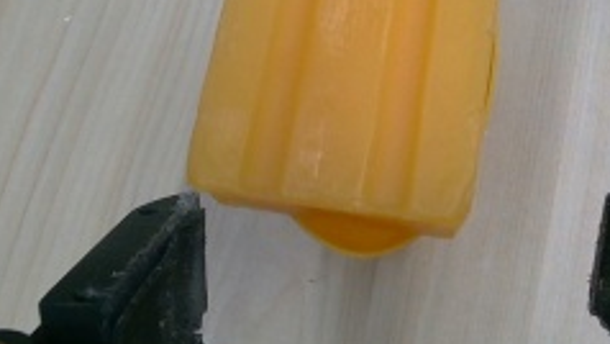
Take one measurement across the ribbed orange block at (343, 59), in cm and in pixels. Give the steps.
Actual size ≈ 6.8 cm
Edge pixels: (216, 47), (492, 75)
Size in the image = √((492 − 216)² + (75 − 47)²) = 277 px
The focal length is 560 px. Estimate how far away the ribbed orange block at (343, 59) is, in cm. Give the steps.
Distance = focal length × actual size / size in the image = 560 × 6.8 / 277 = 13.7 cm
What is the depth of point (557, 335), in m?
0.20
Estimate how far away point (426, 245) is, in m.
0.21
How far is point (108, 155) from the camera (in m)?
0.23
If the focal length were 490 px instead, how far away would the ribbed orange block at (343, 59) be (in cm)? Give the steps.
Distance = focal length × actual size / size in the image = 490 × 6.8 / 277 = 12.0 cm
